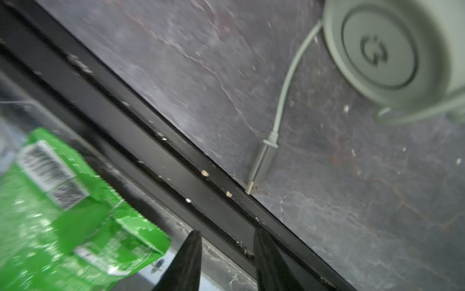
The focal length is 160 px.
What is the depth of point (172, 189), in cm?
15.3
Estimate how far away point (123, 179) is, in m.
0.146
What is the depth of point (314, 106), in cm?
14.6
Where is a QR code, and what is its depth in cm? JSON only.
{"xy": [68, 194], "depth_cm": 11.7}
